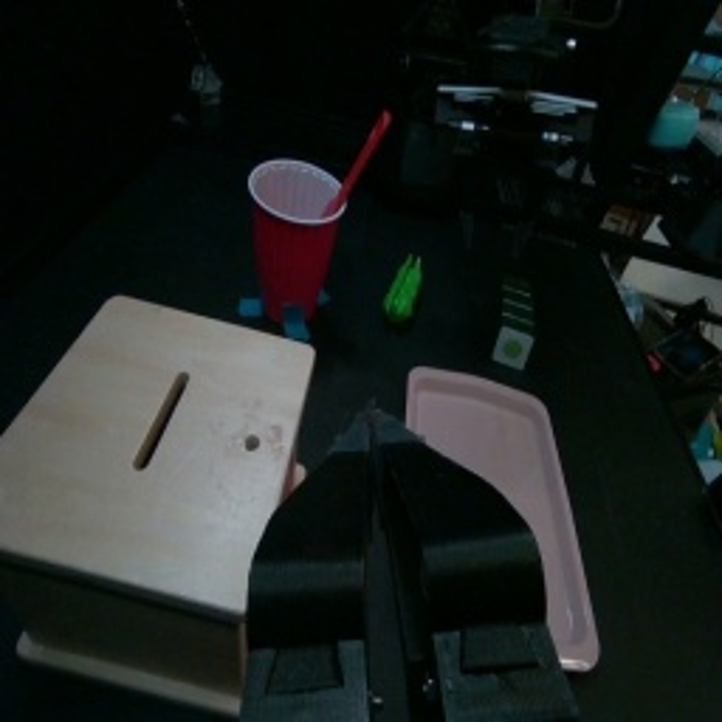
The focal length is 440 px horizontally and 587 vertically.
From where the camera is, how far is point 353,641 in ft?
0.230

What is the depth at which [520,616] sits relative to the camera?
0.071 metres

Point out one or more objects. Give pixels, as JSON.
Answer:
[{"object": "wooden box", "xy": [159, 466]}]

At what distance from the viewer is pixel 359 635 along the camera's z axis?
0.070 metres

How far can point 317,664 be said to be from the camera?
0.069 metres

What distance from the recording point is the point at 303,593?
2.77 inches

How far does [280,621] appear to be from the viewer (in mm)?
70

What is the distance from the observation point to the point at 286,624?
70mm
